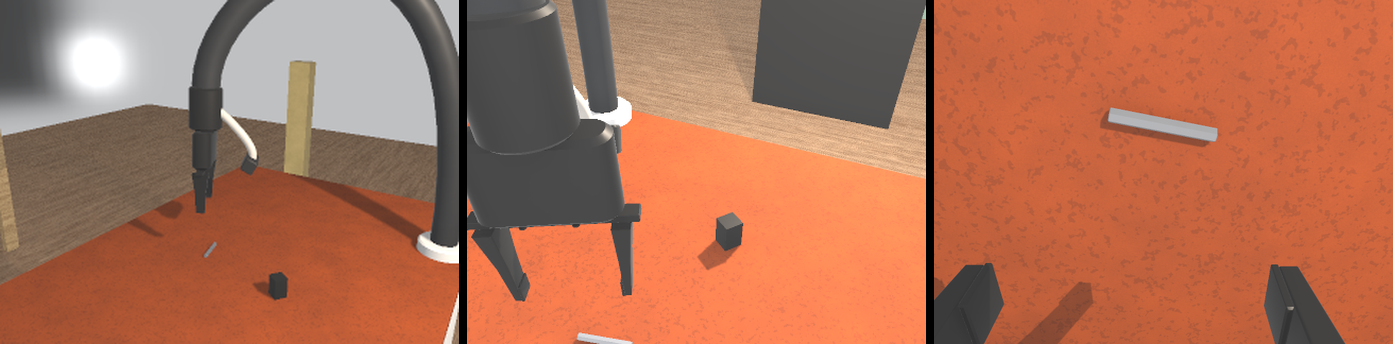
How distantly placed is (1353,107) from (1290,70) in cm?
3.6

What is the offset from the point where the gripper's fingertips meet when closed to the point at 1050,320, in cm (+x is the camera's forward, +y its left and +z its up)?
(13.4, 6.3, -6.5)

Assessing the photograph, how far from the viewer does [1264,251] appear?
0.688 feet

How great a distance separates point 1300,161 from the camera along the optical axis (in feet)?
0.60

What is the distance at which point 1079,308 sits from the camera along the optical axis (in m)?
0.23

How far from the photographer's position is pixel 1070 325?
0.24 m

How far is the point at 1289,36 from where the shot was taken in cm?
15.3

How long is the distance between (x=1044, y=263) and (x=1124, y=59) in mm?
126

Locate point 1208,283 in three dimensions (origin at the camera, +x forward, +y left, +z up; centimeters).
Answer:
(22.1, -2.8, -6.8)

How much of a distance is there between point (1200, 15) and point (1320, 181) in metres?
0.10

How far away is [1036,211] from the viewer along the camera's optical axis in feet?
0.63

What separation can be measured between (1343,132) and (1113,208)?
0.12 meters

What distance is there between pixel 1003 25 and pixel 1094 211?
9.7 cm

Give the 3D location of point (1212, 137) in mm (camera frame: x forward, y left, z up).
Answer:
(168, -23, 16)

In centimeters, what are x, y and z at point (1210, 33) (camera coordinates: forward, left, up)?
(15.2, -2.0, 5.8)

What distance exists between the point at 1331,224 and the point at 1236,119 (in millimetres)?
86

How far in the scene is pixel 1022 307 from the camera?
0.23 meters

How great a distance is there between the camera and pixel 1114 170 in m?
0.18

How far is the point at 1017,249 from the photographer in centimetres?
20.4
